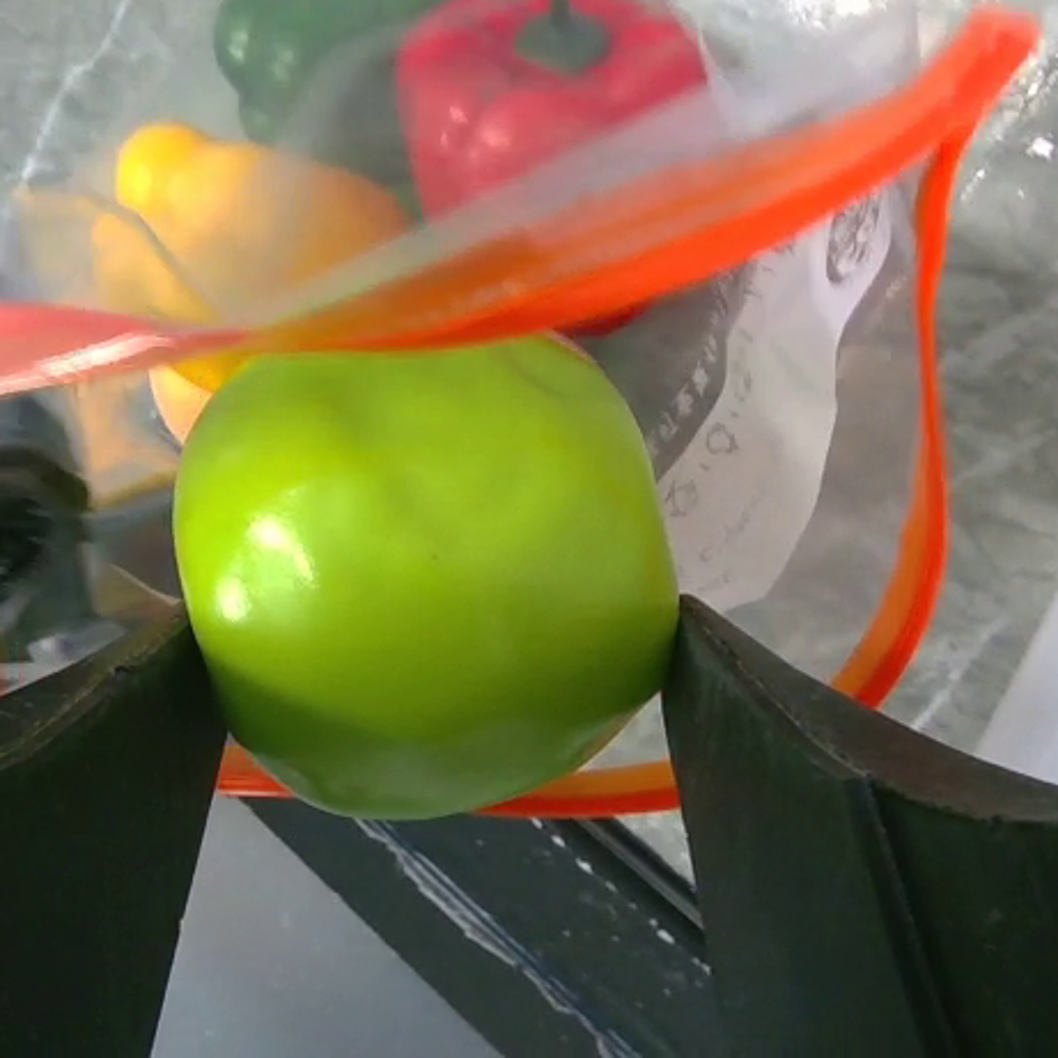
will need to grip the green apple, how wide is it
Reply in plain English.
I'd put it at 6.7 cm.

